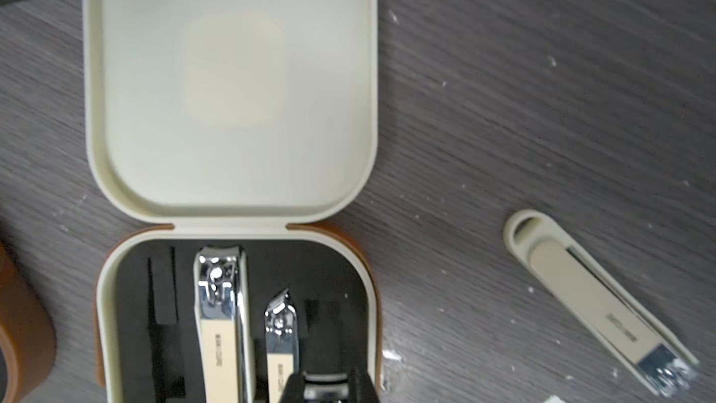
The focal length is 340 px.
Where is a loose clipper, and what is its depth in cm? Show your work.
Position in the image: (601, 304)
Opposite edges: (580, 321), (618, 282)
Apparent size = sqrt((618 - 580)^2 + (321 - 282)^2) = 54 px
Real size: about 1.9 cm
Distance from the camera = focal length * real size / apparent size = 340 * 1.9 / 54 = 12.0 cm
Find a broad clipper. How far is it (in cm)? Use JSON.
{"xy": [222, 349], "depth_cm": 13.0}
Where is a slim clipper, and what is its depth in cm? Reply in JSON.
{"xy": [282, 334], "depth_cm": 13.1}
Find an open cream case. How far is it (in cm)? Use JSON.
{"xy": [105, 362], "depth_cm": 13.1}
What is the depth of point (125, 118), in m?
0.134
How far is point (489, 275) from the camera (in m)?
0.138
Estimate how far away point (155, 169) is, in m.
0.137
